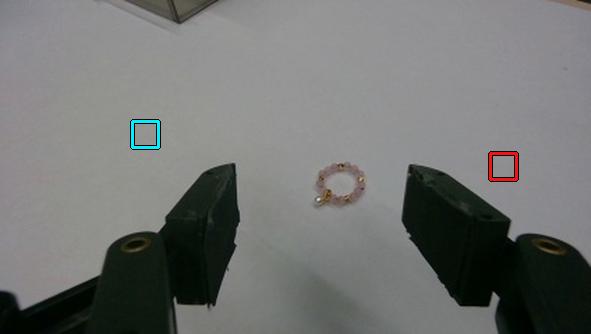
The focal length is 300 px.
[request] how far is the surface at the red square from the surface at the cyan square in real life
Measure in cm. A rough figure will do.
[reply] 22
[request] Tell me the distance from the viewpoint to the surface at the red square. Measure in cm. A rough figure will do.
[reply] 18
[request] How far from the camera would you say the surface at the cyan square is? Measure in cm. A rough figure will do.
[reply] 19
